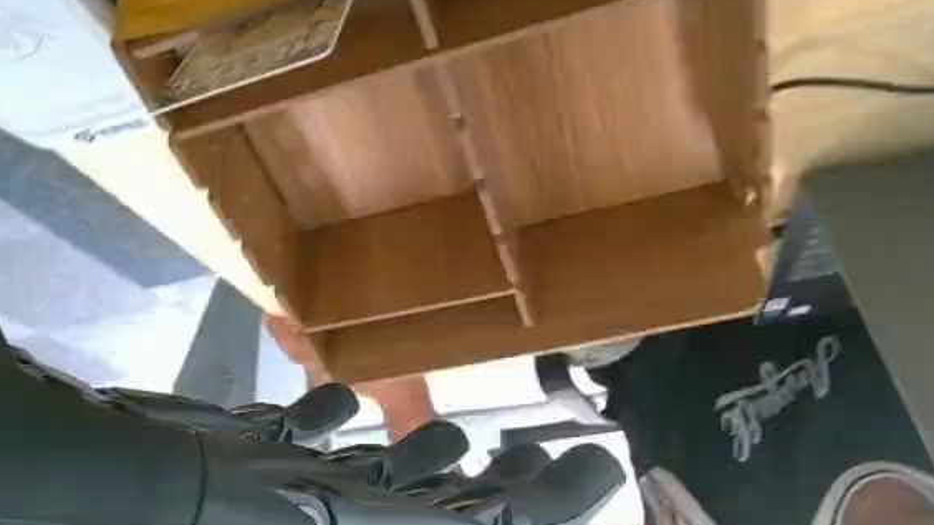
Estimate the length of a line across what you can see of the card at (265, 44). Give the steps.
Actual size ≈ 5.4 cm
Edges: (169, 78), (346, 17)
Size in pixels = √((346 − 169)² + (78 − 17)²) = 187 px
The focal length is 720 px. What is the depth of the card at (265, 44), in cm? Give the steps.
Distance from the camera = focal length × actual size ÷ size in pixels = 720 × 5.4 ÷ 187 = 20.8 cm
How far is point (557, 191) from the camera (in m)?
0.32
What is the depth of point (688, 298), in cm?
29.3
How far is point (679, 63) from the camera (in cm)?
27.8
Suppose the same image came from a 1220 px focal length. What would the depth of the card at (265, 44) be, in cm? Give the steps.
Distance from the camera = focal length × actual size ÷ size in pixels = 1220 × 5.4 ÷ 187 = 35.2 cm
